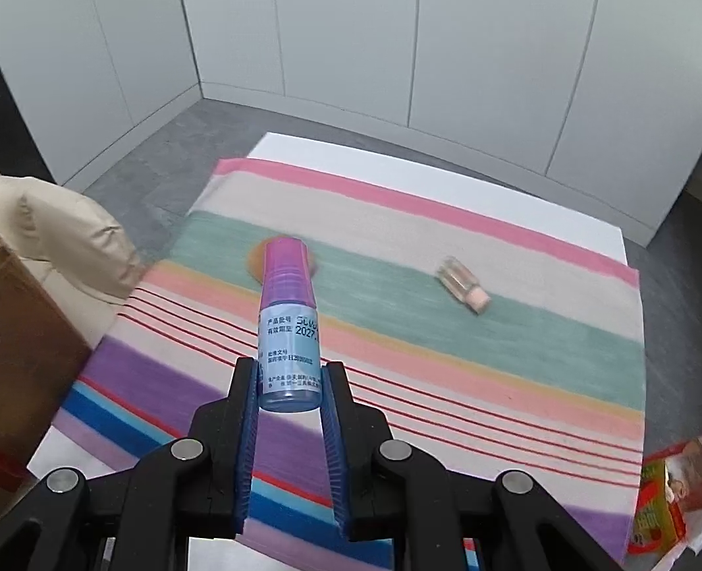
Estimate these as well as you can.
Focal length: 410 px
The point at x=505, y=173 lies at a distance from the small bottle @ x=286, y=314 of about 125 cm.
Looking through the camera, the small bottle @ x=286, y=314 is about 12 cm away.
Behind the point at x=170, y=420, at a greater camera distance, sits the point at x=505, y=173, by 89 cm.
